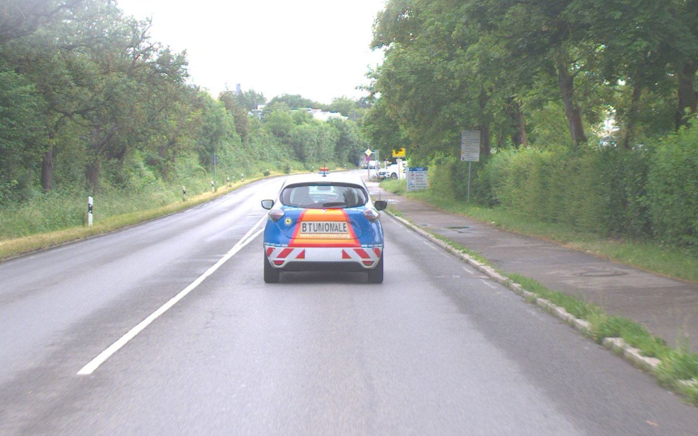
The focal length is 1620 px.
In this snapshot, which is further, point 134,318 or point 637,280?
point 637,280

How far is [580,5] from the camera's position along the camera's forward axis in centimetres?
3345

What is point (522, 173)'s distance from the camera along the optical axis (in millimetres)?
54389

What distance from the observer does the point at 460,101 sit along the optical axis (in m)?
66.0

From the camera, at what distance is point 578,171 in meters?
42.0

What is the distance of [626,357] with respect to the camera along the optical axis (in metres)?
13.8

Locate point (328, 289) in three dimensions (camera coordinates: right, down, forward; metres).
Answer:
(-0.27, 0.93, 21.15)

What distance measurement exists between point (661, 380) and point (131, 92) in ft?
149

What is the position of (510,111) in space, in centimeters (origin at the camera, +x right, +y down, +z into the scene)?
(592, -385, 5919)

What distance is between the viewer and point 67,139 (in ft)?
211

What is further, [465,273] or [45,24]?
[45,24]

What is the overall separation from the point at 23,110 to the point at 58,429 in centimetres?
4106

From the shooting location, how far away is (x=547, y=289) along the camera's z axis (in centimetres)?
2041

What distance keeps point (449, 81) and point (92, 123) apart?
15537 mm

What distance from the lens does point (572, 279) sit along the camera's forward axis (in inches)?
878

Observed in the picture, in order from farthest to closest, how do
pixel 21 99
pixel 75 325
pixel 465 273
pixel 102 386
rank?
pixel 21 99 → pixel 465 273 → pixel 75 325 → pixel 102 386

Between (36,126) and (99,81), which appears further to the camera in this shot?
(99,81)

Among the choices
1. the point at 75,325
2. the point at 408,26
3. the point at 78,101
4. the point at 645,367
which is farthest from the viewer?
the point at 408,26

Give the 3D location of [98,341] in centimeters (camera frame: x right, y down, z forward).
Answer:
(-227, 111, 1467)

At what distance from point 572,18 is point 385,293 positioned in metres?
16.0

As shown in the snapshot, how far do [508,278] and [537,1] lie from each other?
12.3 metres

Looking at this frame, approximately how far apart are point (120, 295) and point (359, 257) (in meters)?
3.37

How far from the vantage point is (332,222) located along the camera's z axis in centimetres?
2184
